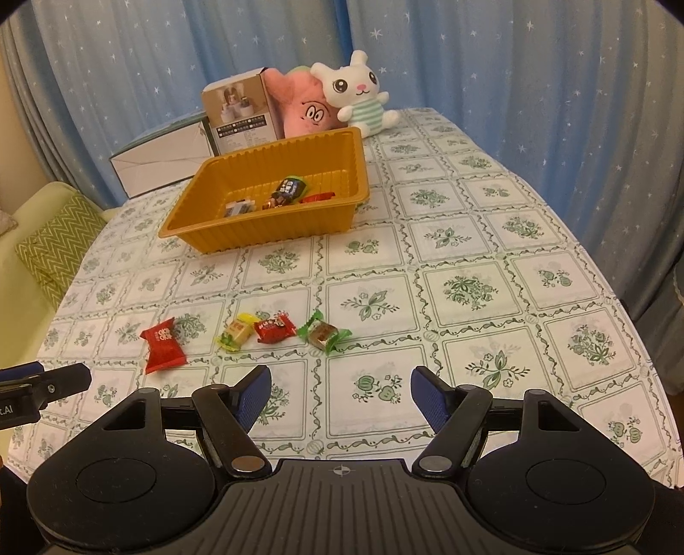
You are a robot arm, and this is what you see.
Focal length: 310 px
<question>Along the viewing direction, how far away is pixel column 415, row 87?</question>
<answer>about 66.4 cm</answer>
<question>In the actual world, pixel column 206, row 361 is how far from pixel column 428, row 387?</question>
<answer>about 24.4 cm</answer>
<question>Pixel column 236, row 97 closer than pixel column 549, row 159?</question>
<answer>yes</answer>
<question>Which is at a greater distance from the camera, pixel column 428, row 387 or pixel column 206, row 361?</question>
<answer>pixel column 206, row 361</answer>
<question>Depth estimate for pixel column 372, row 166, please.</question>
<answer>about 48.9 cm</answer>
<question>Could you estimate how far pixel column 348, row 276 is from the camera?</question>
<answer>about 33.2 cm</answer>
